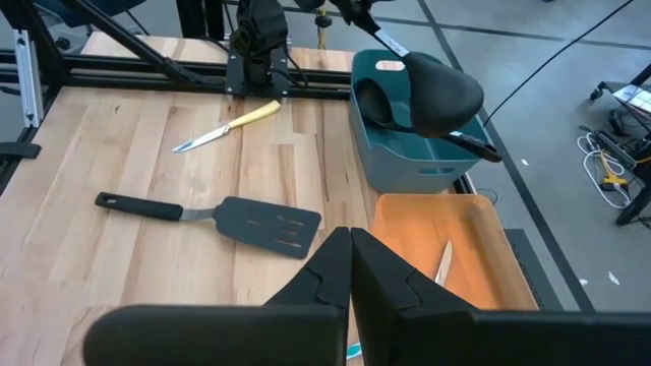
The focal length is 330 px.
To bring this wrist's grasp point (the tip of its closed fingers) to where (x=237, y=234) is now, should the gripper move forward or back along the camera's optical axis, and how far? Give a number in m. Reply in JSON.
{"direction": "forward", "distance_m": 0.357}

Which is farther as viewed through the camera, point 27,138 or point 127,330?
point 27,138

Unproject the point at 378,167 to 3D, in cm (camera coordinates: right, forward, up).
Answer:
(9.0, 52.6, 2.9)

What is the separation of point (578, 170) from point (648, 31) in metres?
2.63

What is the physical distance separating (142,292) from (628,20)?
4912mm

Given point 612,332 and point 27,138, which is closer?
point 612,332

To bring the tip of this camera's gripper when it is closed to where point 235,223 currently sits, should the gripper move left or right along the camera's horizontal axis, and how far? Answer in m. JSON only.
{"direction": "left", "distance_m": 0.135}

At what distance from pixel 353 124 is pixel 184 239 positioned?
0.36 m

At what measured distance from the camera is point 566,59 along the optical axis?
277.4 cm

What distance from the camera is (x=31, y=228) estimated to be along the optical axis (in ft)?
1.47

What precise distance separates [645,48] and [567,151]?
210.5 centimetres

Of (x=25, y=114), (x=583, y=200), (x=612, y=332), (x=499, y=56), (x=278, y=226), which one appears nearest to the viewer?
(x=612, y=332)

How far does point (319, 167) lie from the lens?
588mm

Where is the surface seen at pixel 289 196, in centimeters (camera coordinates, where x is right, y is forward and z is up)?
(-5.4, 54.2, -1.9)

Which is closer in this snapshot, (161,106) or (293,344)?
(293,344)

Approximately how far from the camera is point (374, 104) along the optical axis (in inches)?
25.59

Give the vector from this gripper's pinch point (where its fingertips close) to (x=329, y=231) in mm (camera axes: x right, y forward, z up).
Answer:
(0, 406, -53)

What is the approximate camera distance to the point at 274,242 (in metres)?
0.48

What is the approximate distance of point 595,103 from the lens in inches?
95.73

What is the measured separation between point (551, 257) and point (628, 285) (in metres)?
0.36

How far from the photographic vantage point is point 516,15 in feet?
10.30

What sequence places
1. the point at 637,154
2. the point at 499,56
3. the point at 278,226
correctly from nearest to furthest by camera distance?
the point at 278,226, the point at 637,154, the point at 499,56

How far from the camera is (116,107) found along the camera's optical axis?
0.60m

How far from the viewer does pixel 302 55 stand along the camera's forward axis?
76.7 centimetres

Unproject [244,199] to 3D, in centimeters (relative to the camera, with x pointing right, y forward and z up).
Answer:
(-11.6, 49.5, -2.2)

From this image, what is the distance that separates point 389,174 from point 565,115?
2433mm

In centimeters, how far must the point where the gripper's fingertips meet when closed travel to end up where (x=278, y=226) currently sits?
39.9
